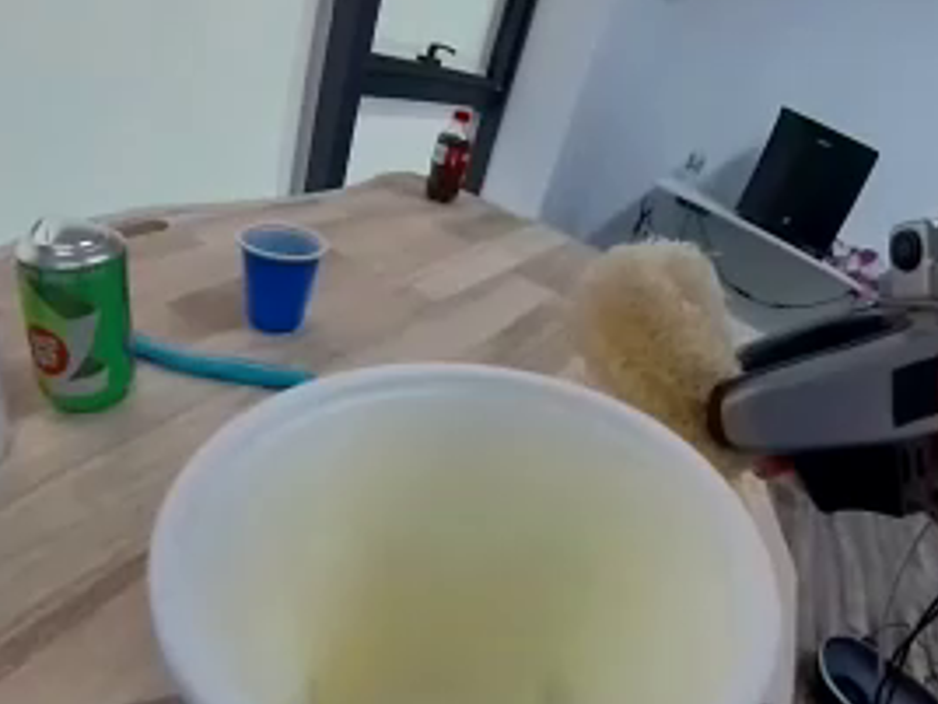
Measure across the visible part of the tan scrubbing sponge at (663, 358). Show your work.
Physical size ≈ 4.9 cm
Edge pixels: (585, 367), (731, 352)
Size in the image = sqrt((731 - 585)^2 + (367 - 352)^2) = 147 px
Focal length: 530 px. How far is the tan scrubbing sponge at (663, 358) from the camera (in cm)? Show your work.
Distance = focal length * physical size / size in the image = 530 * 4.9 / 147 = 17.7 cm
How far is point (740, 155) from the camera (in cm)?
225.2
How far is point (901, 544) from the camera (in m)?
1.566
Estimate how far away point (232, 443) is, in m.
0.068
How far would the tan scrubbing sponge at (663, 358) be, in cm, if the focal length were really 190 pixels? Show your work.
Distance = focal length * physical size / size in the image = 190 * 4.9 / 147 = 6.3 cm
